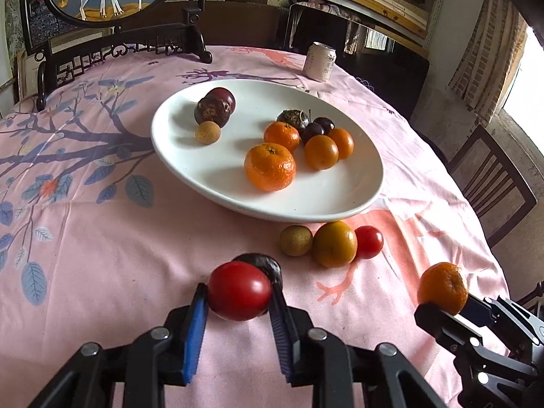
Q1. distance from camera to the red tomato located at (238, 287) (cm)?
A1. 10

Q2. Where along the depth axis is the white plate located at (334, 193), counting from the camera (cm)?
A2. 22

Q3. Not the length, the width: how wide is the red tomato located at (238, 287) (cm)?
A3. 3

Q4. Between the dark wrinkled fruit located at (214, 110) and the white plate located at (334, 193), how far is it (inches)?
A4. 6

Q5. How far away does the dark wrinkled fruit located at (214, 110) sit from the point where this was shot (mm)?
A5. 232

